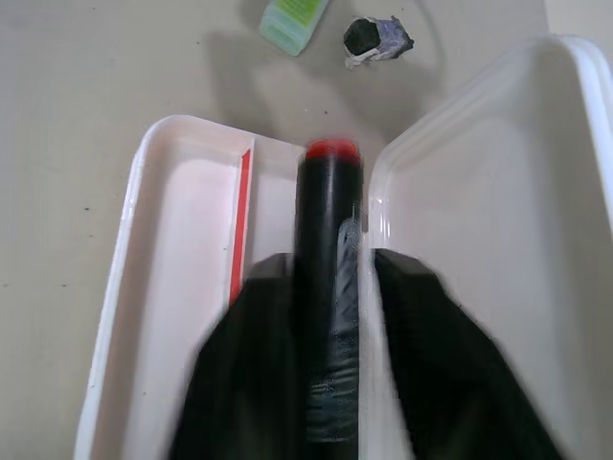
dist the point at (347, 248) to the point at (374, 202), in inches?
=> About 2.7 inches
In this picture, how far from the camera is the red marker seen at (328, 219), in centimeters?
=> About 9.5 centimeters
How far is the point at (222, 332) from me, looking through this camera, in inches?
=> About 2.8 inches
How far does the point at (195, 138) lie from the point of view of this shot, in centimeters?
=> About 15.2 centimeters
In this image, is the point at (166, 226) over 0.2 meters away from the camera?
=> No
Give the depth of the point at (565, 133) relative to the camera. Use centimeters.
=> About 8.8 centimeters
